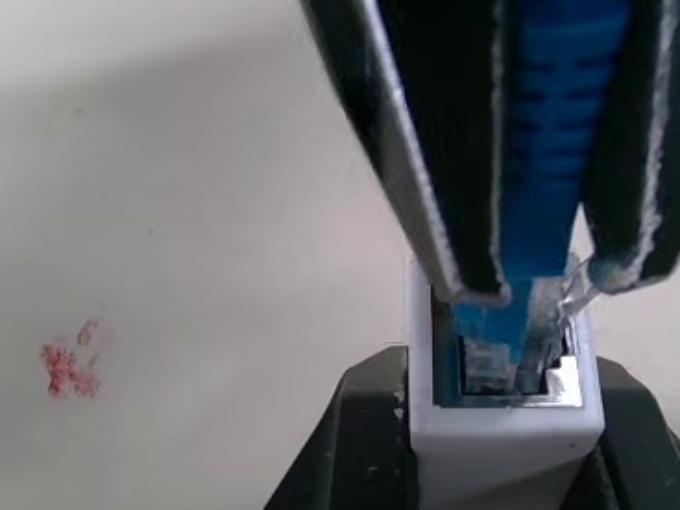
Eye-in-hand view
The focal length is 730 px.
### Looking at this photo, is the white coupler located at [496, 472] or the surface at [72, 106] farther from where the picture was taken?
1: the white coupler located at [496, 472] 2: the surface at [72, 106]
2

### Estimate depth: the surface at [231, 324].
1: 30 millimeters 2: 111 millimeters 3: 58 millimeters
2

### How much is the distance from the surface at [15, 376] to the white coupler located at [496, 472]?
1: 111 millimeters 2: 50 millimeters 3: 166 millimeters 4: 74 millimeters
4

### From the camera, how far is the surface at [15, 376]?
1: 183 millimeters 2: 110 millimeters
2

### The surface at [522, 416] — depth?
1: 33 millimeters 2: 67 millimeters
2

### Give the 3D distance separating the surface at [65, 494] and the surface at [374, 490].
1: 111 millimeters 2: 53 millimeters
2

